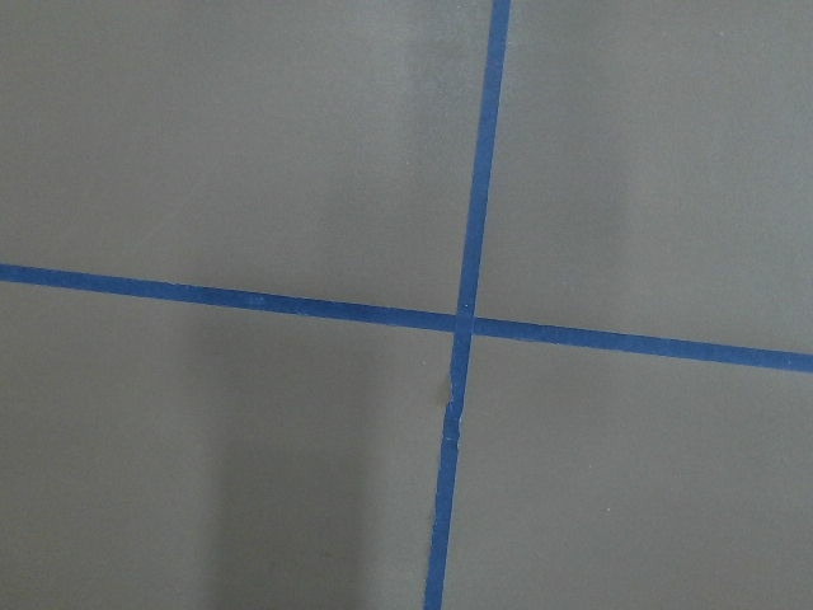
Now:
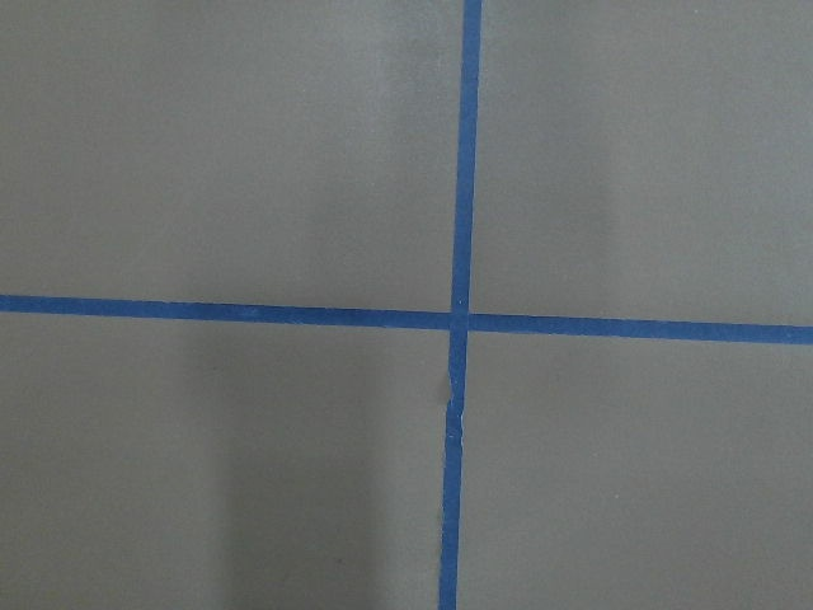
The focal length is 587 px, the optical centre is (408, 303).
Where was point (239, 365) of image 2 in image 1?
[241, 352]
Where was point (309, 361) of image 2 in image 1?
[311, 353]
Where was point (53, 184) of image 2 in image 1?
[68, 158]
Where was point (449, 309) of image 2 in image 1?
[454, 311]
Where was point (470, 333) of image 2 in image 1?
[474, 337]
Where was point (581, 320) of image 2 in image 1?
[585, 332]
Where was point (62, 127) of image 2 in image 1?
[81, 101]
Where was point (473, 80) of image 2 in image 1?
[495, 85]
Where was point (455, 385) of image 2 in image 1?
[455, 388]
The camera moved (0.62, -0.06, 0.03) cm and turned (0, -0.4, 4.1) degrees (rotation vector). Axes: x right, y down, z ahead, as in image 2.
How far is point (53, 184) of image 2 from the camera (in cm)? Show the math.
Match in image 1: (68, 158)
Lens distortion: small
With the camera's turn undone = (68, 158) rotated by (0, 0.4, -4.1) degrees = (64, 183)
Parallax in x = 64 - 53 = 11 px
Pixels from centre = 64 - 408 = -344 px
Depth = (focal length · move right - pixels from centre · move ahead) / parallax = (587 · 0.62 - (-344) · 0.03) / 11 = (363.94 - (-10.32)) / 11 = 374.26 / 11 = 34.0 cm
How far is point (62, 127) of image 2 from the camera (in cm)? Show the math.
Match in image 1: (81, 101)
Lens distortion: small
With the camera's turn undone = (81, 101) rotated by (0, 0.4, -4.1) degrees = (73, 125)
Parallax in x = 73 - 62 = 11 px
Pixels from centre = 73 - 408 = -335 px
Depth = (focal length · move right - pixels from centre · move ahead) / parallax = (587 · 0.62 - (-335) · 0.03) / 11 = (363.94 - (-10.05)) / 11 = 373.99 / 11 = 34.0 cm
